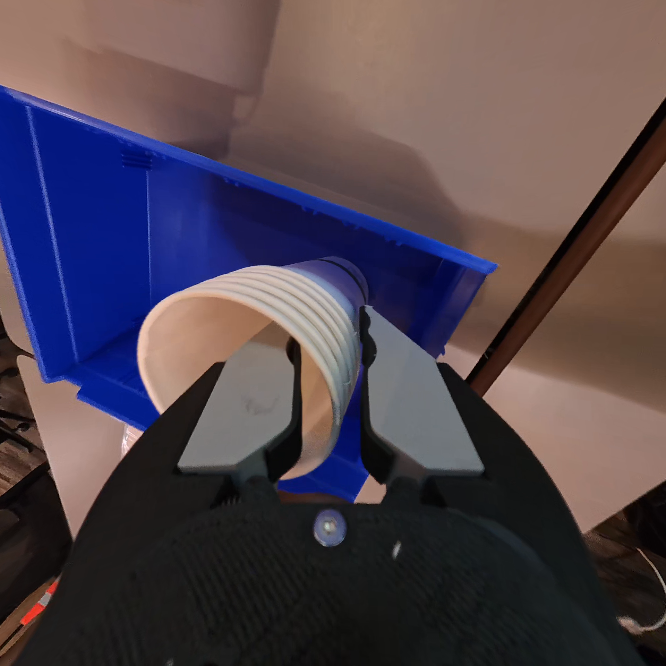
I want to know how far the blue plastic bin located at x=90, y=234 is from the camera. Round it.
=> ~22cm
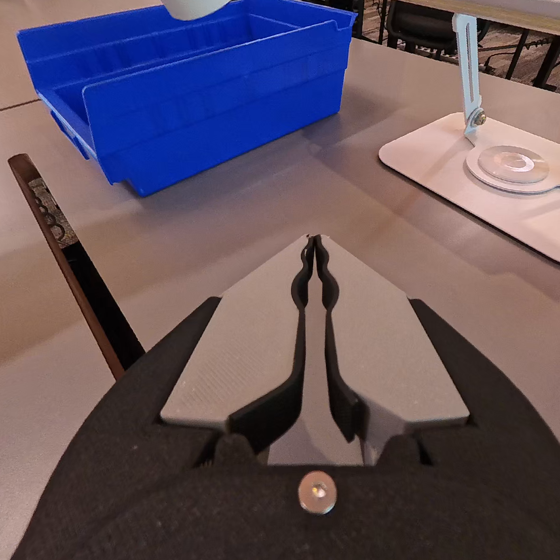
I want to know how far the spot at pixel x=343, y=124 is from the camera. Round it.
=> ~38cm
